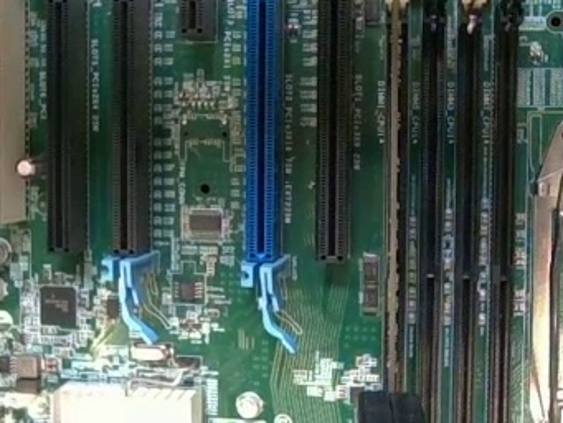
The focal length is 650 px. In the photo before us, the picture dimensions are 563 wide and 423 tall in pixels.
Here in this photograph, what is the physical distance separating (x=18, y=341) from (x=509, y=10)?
0.179 meters

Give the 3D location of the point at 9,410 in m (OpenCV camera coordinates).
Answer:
(-0.086, 0.063, 0.219)

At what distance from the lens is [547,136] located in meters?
0.180

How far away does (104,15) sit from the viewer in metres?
0.201

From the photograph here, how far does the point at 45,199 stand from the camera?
0.210 meters

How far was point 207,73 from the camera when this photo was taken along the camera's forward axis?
0.647ft

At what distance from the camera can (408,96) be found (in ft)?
0.605

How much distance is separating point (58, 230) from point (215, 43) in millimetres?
73

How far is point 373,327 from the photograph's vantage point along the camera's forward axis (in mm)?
195

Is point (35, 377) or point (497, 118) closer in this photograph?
point (497, 118)

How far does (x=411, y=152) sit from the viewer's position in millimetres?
186

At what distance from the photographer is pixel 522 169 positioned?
0.181 metres

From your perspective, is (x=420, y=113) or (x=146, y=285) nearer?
(x=420, y=113)

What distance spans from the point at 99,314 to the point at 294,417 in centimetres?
6.8

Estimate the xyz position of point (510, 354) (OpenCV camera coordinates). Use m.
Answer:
(0.067, 0.041, 0.186)

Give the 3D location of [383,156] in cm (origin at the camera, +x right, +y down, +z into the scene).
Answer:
(3.0, -1.6, 18.8)

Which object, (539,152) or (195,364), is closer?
(539,152)

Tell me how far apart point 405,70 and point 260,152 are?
4.8 cm

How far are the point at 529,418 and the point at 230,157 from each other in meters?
0.116

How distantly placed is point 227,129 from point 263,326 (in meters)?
0.061

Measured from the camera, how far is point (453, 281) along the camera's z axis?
0.614 feet
